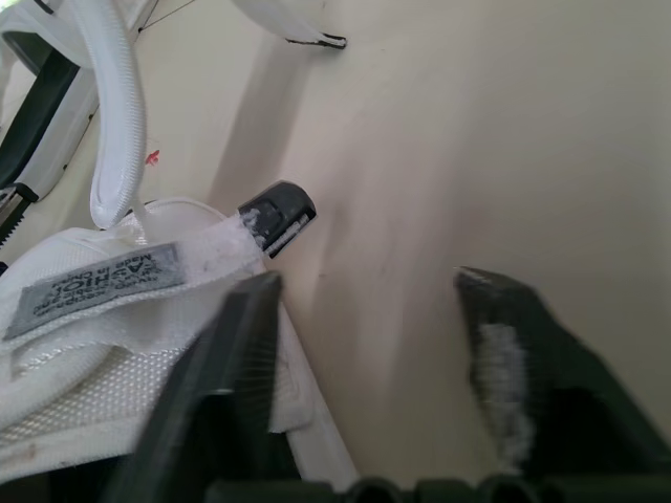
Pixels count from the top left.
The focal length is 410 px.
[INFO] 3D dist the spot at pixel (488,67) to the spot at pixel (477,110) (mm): 16
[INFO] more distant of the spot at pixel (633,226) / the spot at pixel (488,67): spot at pixel (488,67)
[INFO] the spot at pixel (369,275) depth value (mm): 118
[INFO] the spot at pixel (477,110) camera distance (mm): 118
